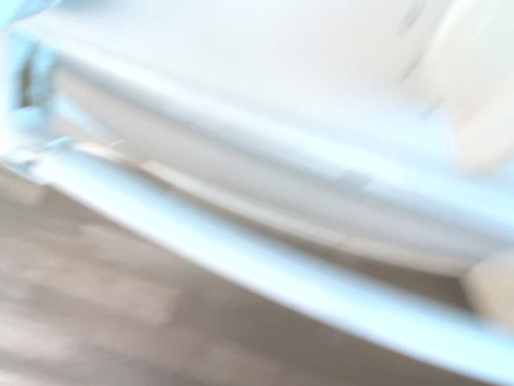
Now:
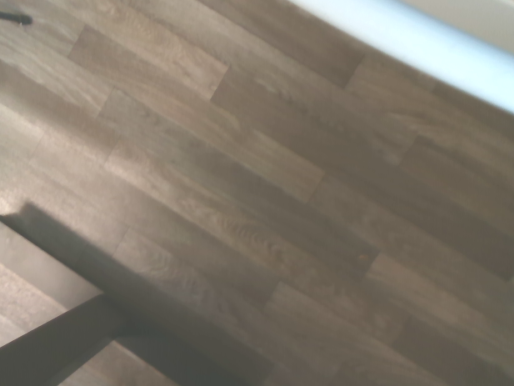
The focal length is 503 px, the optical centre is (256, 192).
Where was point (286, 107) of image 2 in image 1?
[233, 318]
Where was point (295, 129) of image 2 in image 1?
[246, 337]
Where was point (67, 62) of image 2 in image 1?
[20, 320]
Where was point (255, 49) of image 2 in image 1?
[195, 273]
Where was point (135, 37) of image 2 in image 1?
[82, 285]
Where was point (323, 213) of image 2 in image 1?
out of view
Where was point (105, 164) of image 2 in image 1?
out of view
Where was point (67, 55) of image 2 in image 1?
[19, 314]
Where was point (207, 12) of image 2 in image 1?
[145, 250]
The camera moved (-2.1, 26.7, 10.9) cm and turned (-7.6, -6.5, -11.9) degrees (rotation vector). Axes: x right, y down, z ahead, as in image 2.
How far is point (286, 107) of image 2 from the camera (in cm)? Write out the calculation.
In image 1: (233, 318)
Lens distortion: small
With the camera's turn undone = (233, 318) rotated by (7.6, 6.5, 11.9) degrees = (272, 248)
Parallax in y = 248 - 107 = 141 px
Pixels from centre = 248 - 192 = 56 px
Depth = (focal length · move down - pixels from centre · move ahead) / parallax = (503 · 26.7 - 56 · 10.9) / 141 = (13430.1 - 610.4) / 141 = 12819.7 / 141 = 90.9 cm
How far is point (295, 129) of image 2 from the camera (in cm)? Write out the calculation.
In image 1: (246, 337)
Lens distortion: small
With the camera's turn undone = (246, 337) rotated by (7.6, 6.5, 11.9) degrees = (280, 268)
Parallax in y = 268 - 129 = 139 px
Pixels from centre = 268 - 192 = 76 px
Depth = (focal length · move down - pixels from centre · move ahead) / parallax = (503 · 26.7 - 76 · 10.9) / 139 = (13430.1 - 828.4) / 139 = 12601.7 / 139 = 90.7 cm
